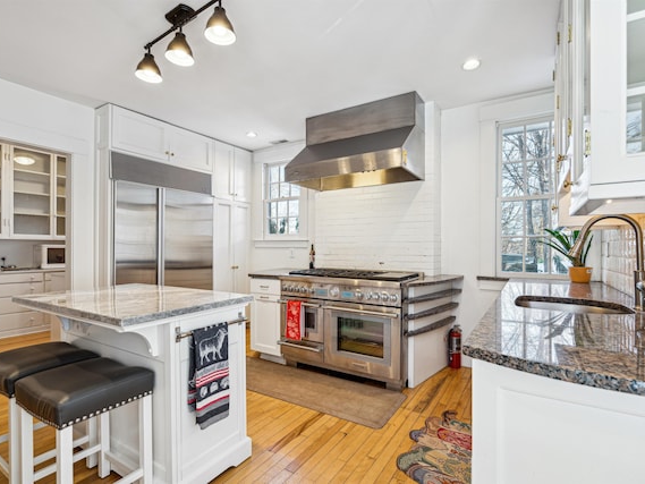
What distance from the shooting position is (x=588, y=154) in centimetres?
83

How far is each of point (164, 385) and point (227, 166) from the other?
3543 mm

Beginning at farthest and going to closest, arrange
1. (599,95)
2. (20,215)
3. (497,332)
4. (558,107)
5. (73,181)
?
(20,215), (73,181), (558,107), (497,332), (599,95)

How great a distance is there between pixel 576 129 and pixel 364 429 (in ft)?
6.67

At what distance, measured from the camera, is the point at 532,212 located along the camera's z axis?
3090mm

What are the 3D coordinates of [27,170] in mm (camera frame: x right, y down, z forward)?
(-4112, -996, 4676)

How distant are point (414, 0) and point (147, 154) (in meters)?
3.03

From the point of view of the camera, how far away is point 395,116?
3.14m

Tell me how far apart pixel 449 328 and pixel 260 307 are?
1.96 m

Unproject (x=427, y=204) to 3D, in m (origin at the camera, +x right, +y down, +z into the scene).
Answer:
(1.06, -0.37, 3.29)

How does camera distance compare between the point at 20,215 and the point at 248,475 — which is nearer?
the point at 248,475

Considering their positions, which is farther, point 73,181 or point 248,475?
point 73,181

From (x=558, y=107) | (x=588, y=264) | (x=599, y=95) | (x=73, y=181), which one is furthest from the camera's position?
(x=73, y=181)

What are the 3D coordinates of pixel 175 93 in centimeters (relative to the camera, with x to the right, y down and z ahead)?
(-139, -140, 314)

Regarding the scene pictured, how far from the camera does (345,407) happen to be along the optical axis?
2.48 m

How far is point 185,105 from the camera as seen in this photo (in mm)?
3422

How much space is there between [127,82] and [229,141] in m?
1.65

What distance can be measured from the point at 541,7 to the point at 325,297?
2.56 meters

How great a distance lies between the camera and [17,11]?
2064mm

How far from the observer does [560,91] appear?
1.79 metres

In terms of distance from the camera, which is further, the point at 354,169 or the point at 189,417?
the point at 354,169

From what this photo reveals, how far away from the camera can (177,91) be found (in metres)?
3.10

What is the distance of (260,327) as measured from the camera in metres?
3.53
